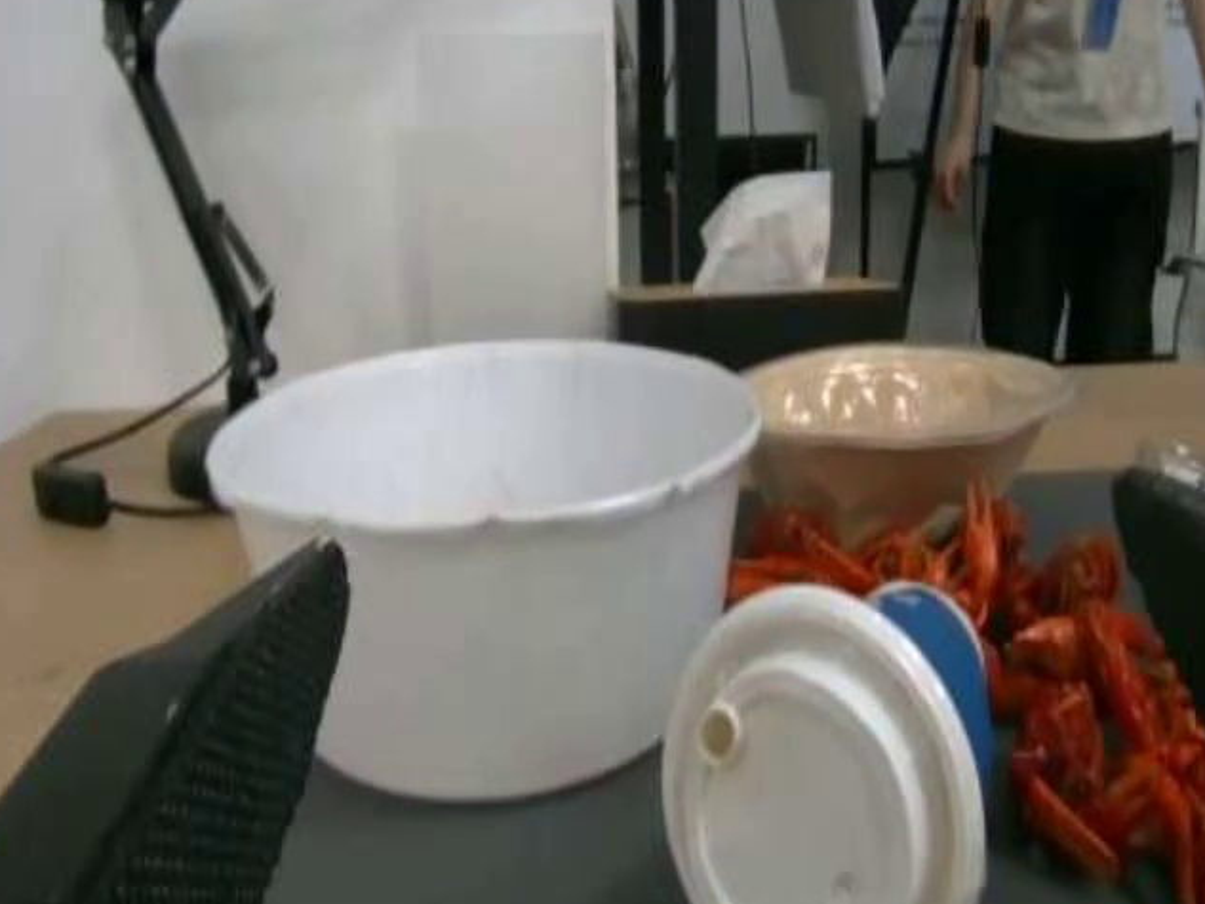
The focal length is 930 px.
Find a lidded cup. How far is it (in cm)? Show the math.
Location: (840, 798)
Opposite edges: (661, 804), (985, 804)
Size in the image = 985 - 661 = 324 px
Physical size: about 8.5 cm
Depth = focal length * physical size / size in the image = 930 * 8.5 / 324 = 24.4 cm
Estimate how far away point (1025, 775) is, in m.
0.30
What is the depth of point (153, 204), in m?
0.78
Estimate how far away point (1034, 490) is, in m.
0.58
